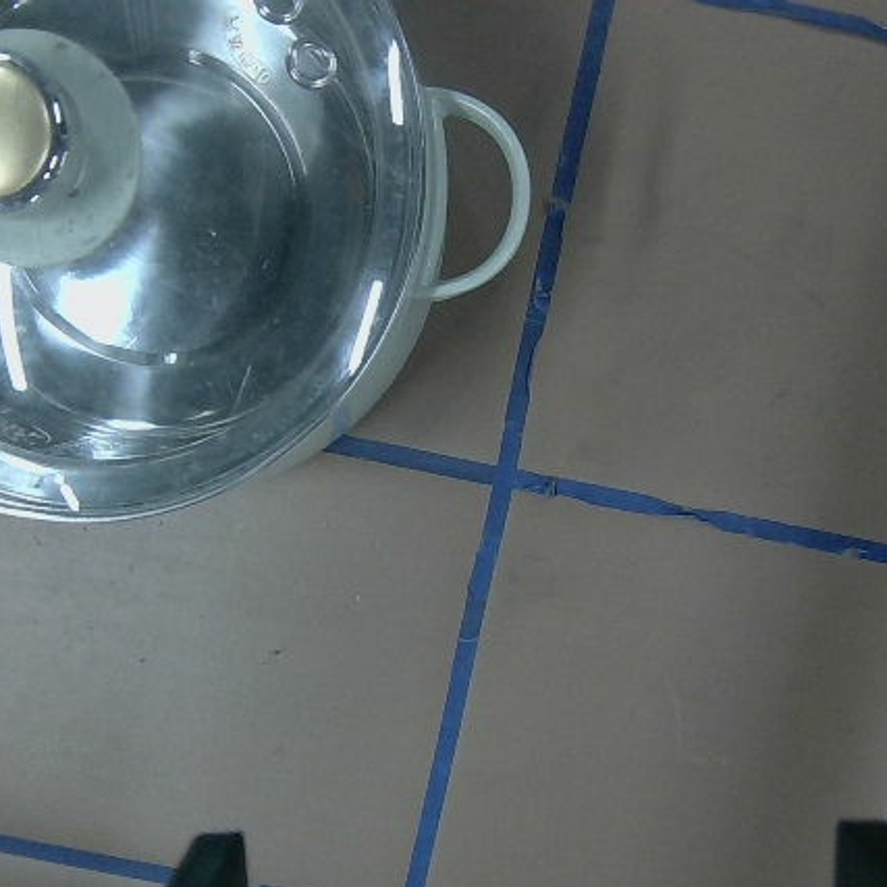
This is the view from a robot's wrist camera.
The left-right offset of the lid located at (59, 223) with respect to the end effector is 132 mm left.
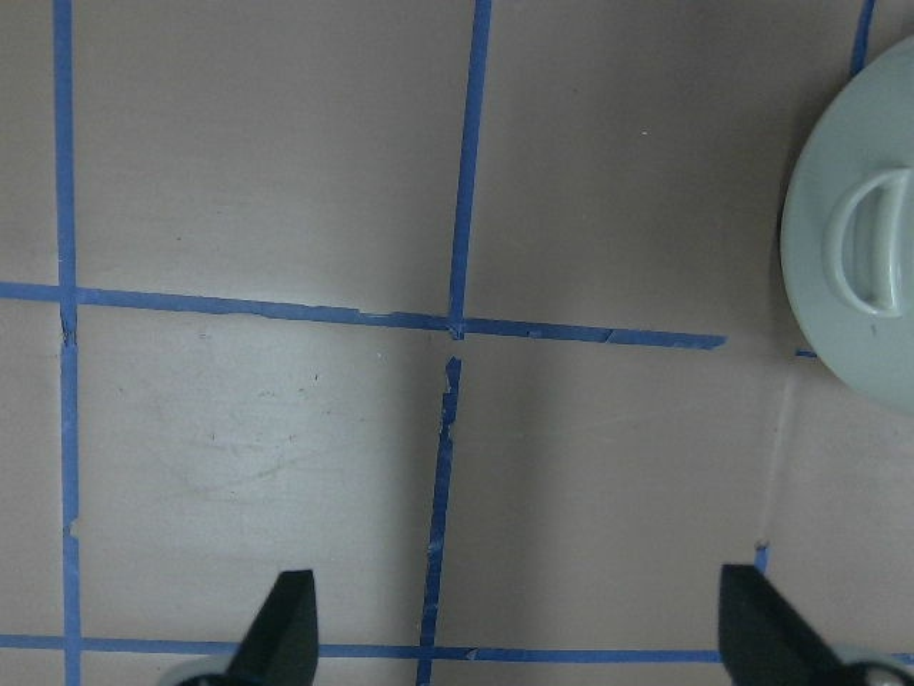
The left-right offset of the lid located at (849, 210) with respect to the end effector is 173 mm right.
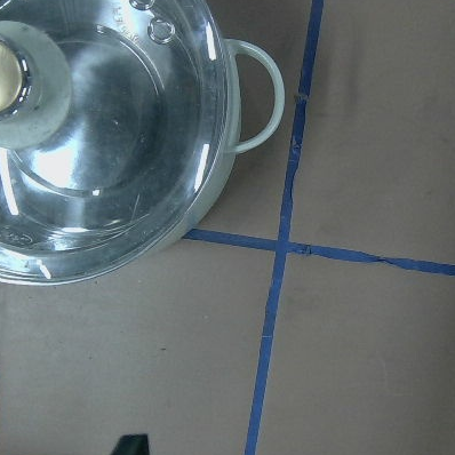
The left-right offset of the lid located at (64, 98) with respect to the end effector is 126 mm left.
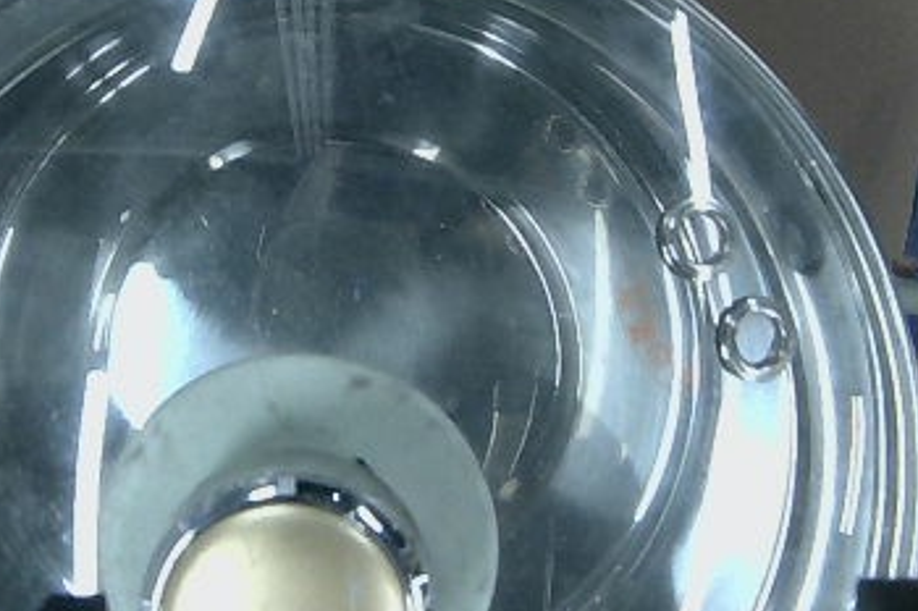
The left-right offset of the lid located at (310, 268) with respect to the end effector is 30 mm left.
